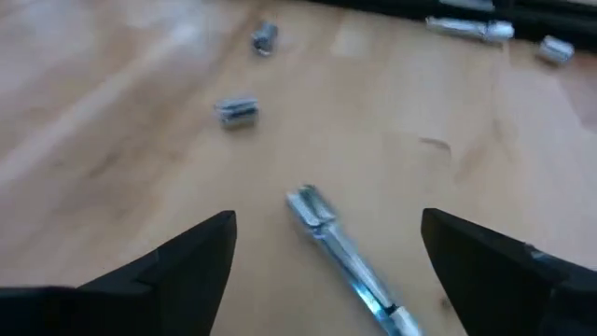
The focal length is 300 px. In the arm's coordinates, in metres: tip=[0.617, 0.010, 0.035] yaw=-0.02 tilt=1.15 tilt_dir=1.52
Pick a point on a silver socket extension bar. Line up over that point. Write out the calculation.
Silver socket extension bar: pixel (313, 211)
Spot straight below the gripper: (324, 240)
Error right in the picture ~ -0.004 m
Error up in the picture ~ 0.012 m
Picture right, in the arm's axes = (cos(yaw), sin(yaw)) = (cos(-0.02), sin(-0.02)) = (1.000, -0.020)
Picture up, in the arm's axes = (-sin(yaw), cos(yaw)) = (0.020, 1.000)
Move = error right * picture right + error up * picture up = -0.004 * (1.000, -0.020) + 0.012 * (0.020, 1.000) = (-0.004, 0.012) m
Target = tip + move = (0.617, 0.010) + (-0.004, 0.012) = (0.613, 0.022) m
Distance to move = sqrt((-0.004)**2 + 0.012**2) = 0.013 m
Lined up to begin with (within 0.02 m)? 0.013 < 0.02, so yes
